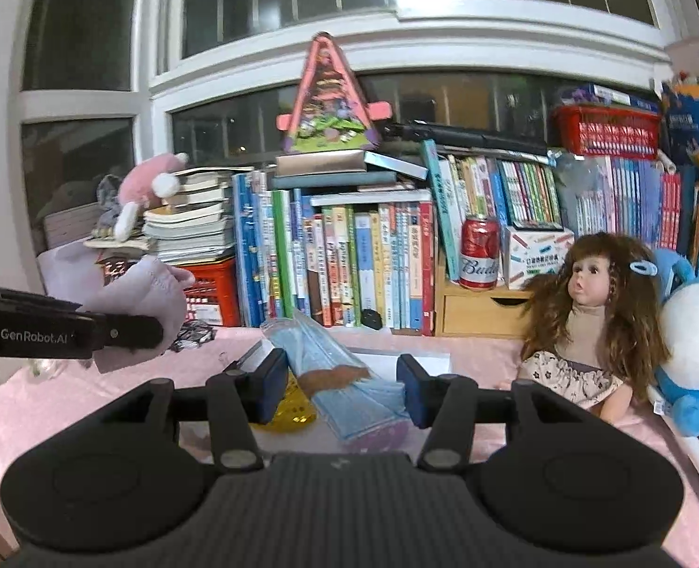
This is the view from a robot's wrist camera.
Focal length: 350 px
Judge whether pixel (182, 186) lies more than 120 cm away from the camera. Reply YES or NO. NO
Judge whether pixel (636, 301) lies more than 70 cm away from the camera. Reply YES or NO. NO
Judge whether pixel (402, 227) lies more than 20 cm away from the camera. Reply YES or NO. YES
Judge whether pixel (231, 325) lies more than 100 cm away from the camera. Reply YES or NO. NO
